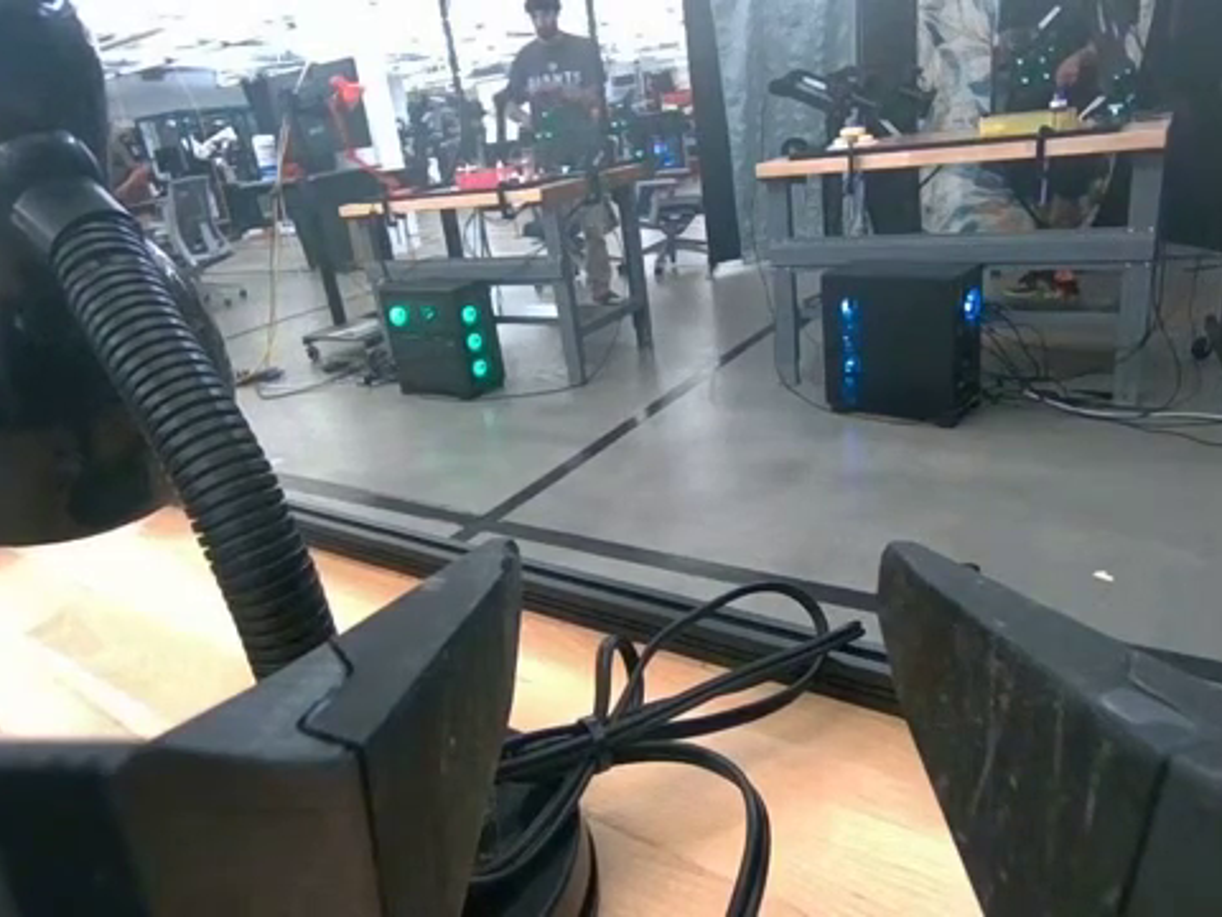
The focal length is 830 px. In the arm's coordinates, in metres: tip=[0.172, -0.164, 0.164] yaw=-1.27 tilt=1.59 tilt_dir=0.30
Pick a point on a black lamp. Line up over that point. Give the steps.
Black lamp: at (1, 306)
Where the gripper would land: below the image
Offset right in the image: about -0.178 m
Offset up in the image: about 0.128 m
Image right, in the arm's axes = (cos(yaw), sin(yaw)) = (cos(-1.27), sin(-1.27)) = (0.296, -0.955)
Image up, in the arm's axes = (-sin(yaw), cos(yaw)) = (0.955, 0.296)
Move = offset right * image right + offset up * image up = -0.178 * (0.296, -0.955) + 0.128 * (0.955, 0.296) = (0.070, 0.208) m
Goal = tip + move = (0.172, -0.164) + (0.070, 0.208) = (0.242, 0.044) m
Length of the move = sqrt(0.070^2 + 0.208^2) = 0.219 m
Lined up before moving (within 0.02 m)? 0.219 >= 0.02, so no
